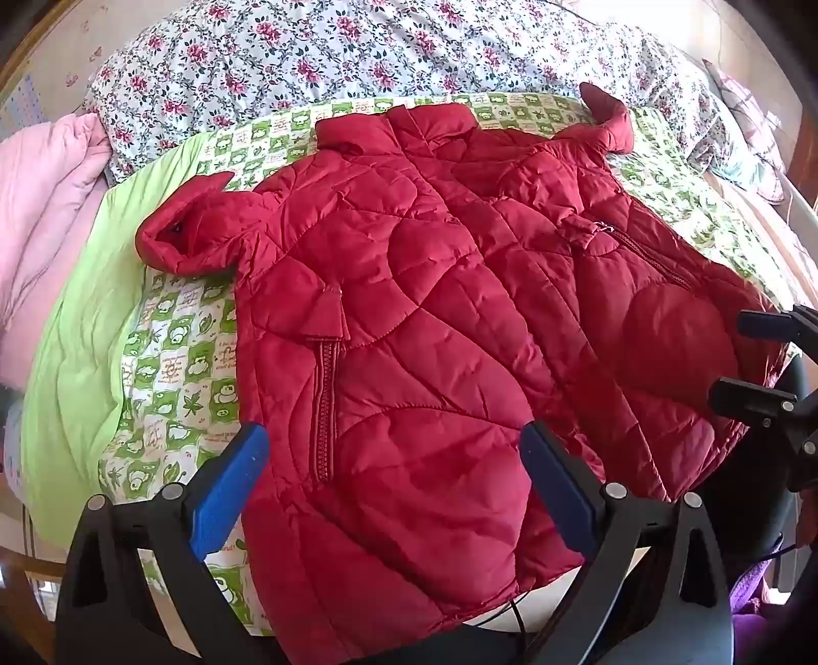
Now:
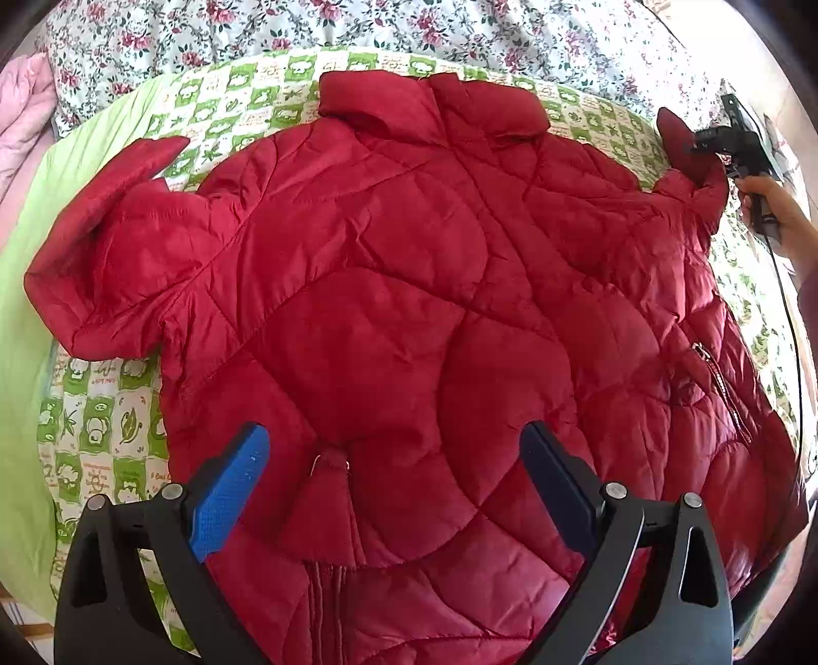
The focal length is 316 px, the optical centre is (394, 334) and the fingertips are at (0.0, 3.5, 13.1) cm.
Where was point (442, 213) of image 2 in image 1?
[389, 181]
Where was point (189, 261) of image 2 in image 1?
[254, 220]
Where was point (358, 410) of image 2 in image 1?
[346, 264]
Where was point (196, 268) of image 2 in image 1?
[258, 222]
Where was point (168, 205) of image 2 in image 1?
[239, 197]
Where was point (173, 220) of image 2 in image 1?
[243, 203]
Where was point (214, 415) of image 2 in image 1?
[268, 283]
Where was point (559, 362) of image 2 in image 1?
[463, 233]
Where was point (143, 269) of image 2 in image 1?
[227, 225]
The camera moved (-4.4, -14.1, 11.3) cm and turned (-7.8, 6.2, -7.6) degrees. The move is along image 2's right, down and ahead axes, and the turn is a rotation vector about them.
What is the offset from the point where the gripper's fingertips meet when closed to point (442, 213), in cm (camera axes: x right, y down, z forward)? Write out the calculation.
Same point in image 1: (389, 181)
Lens distortion: too large to triangulate
Estimated depth ≈ 19.2 cm
Right of the camera ≈ 3.1 cm
Down from the camera ≈ -7.8 cm
From the fingertips = (right, down, depth) − fingertips = (3.1, -7.8, 19.2) − (0.0, 3.5, 13.1) = (3.1, -11.3, 6.1) cm
Would closing now pinch that exact spot? no
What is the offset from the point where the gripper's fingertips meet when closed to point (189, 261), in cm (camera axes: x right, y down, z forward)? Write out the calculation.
Same point in image 1: (254, 220)
Lens distortion: too large to triangulate
Estimated depth ≈ 15.2 cm
Right of the camera ≈ -11.8 cm
Down from the camera ≈ -4.2 cm
From the fingertips = (right, down, depth) − fingertips = (-11.8, -4.2, 15.2) − (0.0, 3.5, 13.1) = (-11.8, -7.7, 2.1) cm
Would closing now pinch that exact spot? no
